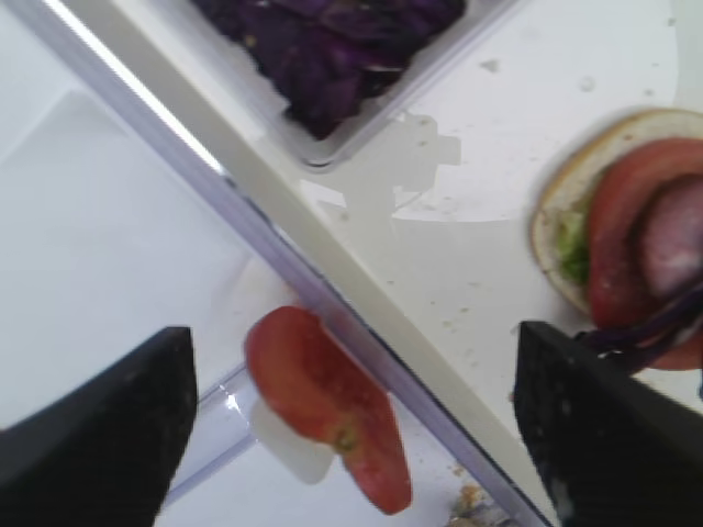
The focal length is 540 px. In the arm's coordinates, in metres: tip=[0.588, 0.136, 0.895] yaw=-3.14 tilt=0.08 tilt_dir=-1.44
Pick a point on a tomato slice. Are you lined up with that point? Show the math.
Tomato slice: pixel (309, 381)
Where the gripper would land: (355, 229)
Offset right in the picture ≈ -0.017 m
Offset up in the picture ≈ -0.042 m
Picture right, in the arm's axes = (cos(yaw), sin(yaw)) = (cos(-3.14), sin(-3.14)) = (-1.000, -0.002)
Picture up, in the arm's axes = (-sin(yaw), cos(yaw)) = (0.002, -1.000)
Move = offset right × picture right + offset up × picture up = -0.017 × (-1.000, -0.002) + (-0.042) × (0.002, -1.000) = (0.017, 0.042) m
New position = tip + move = (0.588, 0.136) + (0.017, 0.042) = (0.605, 0.178) m
Distance to move = √(0.017² + 0.042²) = 0.045 m
Lined up (within 0.02 m)? 0.045 ≥ 0.02, so no
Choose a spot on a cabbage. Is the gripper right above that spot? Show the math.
Cabbage: pixel (331, 54)
Where the gripper would land: (355, 229)
Offset right in the picture ≈ -0.008 m
Offset up in the picture ≈ 0.068 m
Picture right, in the arm's axes = (cos(yaw), sin(yaw)) = (cos(-3.14), sin(-3.14)) = (-1.000, -0.002)
Picture up, in the arm's axes = (-sin(yaw), cos(yaw)) = (0.002, -1.000)
Move = offset right × picture right + offset up × picture up = -0.008 × (-1.000, -0.002) + 0.068 × (0.002, -1.000) = (0.008, -0.068) m
New position = tip + move = (0.588, 0.136) + (0.008, -0.068) = (0.596, 0.068) m
Distance to move = √(0.008² + (-0.068)²) = 0.068 m
Lined up (within 0.02 m)? 0.068 ≥ 0.02, so no
